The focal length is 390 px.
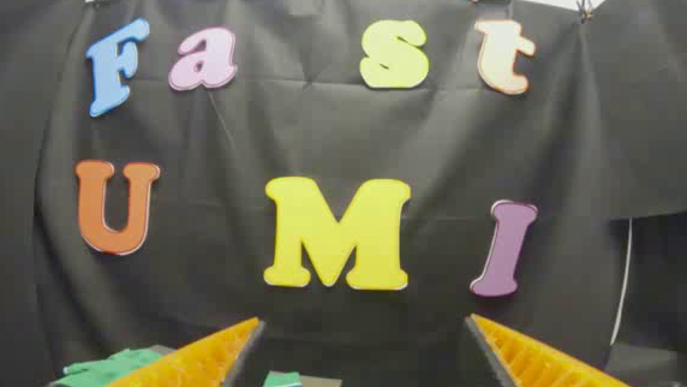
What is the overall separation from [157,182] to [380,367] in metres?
0.831

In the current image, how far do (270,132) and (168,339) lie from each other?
2.428 ft

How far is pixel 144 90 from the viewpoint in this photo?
100.7 centimetres

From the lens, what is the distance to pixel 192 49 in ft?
3.327

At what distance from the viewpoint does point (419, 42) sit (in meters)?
0.962

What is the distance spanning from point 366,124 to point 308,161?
184 millimetres

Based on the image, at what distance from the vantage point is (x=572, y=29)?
89.9cm

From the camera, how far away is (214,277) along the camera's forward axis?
0.968m

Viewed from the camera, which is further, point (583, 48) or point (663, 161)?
point (583, 48)

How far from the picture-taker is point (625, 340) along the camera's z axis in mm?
733

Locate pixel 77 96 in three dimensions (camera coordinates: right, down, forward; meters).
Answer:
(-0.874, -0.340, 0.995)

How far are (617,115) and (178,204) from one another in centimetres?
117.4

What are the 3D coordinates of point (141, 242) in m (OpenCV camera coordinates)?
(-0.571, 0.163, 0.976)

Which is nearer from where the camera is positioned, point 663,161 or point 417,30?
point 663,161

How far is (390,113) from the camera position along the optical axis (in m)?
0.961

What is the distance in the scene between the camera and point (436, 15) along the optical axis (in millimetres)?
963

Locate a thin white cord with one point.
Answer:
(621, 283)
